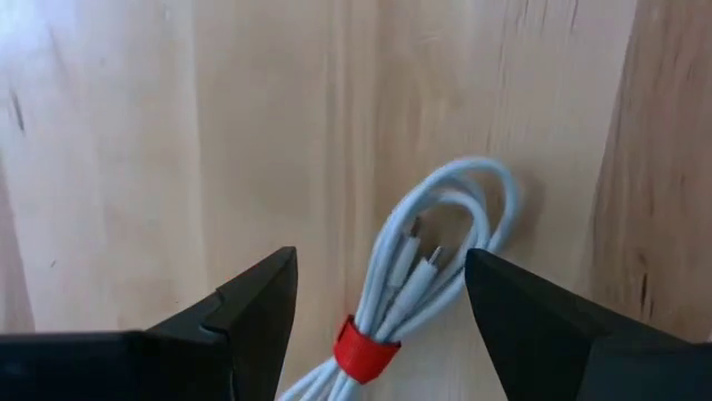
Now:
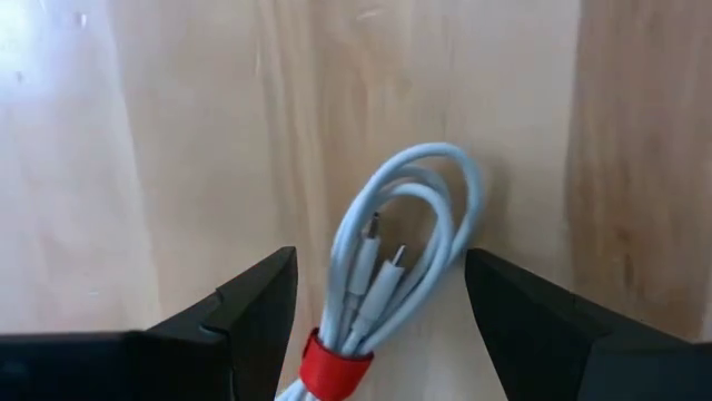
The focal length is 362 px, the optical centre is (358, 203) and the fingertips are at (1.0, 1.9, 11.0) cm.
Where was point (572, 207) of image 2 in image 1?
[598, 227]
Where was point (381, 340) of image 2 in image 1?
[409, 330]
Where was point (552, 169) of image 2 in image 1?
[584, 188]
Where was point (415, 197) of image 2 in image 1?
[456, 204]
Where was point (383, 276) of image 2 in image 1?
[418, 272]
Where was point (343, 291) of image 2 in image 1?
[382, 283]
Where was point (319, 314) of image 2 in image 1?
[356, 303]
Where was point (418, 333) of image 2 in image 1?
[445, 327]
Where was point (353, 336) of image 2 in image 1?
[386, 325]
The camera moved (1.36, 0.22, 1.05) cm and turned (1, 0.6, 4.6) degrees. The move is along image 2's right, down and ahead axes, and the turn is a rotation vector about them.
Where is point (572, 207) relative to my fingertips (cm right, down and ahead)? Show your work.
In image 1: (598, 227)
Lens distortion: small, but the point shifts too little to triangulate reliably
Depth by eye ~ 10.3 cm
Right of the camera = (x - centre x) * depth / focal length = (572 - 358) * 10.3 / 362 = 6.1 cm
Down from the camera = (y - centre y) * depth / focal length = (207 - 203) * 10.3 / 362 = 0.1 cm
From the fingertips = (right, down, depth) - fingertips = (6.1, 0.1, 10.3) - (1.0, 1.9, 11.0) = (5.1, -1.8, -0.7) cm
Between the fingers? no
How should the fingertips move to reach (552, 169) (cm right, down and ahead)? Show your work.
In image 1: (584, 188)
Lens distortion: small, but the point shifts too little to triangulate reliably
Depth by eye ~ 10.0 cm
Right of the camera = (x - centre x) * depth / focal length = (552 - 358) * 10.0 / 362 = 5.4 cm
Down from the camera = (y - centre y) * depth / focal length = (169 - 203) * 10.0 / 362 = -0.9 cm
From the fingertips = (right, down, depth) - fingertips = (5.4, -0.9, 10.0) - (1.0, 1.9, 11.0) = (4.4, -2.8, -1.0) cm
Between the fingers? no
